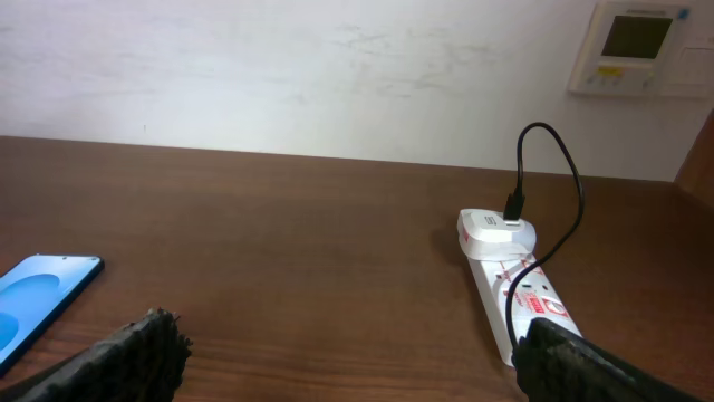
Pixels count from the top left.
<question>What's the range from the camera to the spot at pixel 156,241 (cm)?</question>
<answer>About 39.3 cm.</answer>
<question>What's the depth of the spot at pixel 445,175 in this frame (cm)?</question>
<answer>About 59.4 cm.</answer>
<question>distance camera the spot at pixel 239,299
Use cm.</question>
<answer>About 32.7 cm.</answer>
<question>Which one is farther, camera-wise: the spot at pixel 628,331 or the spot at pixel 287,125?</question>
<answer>The spot at pixel 287,125.</answer>
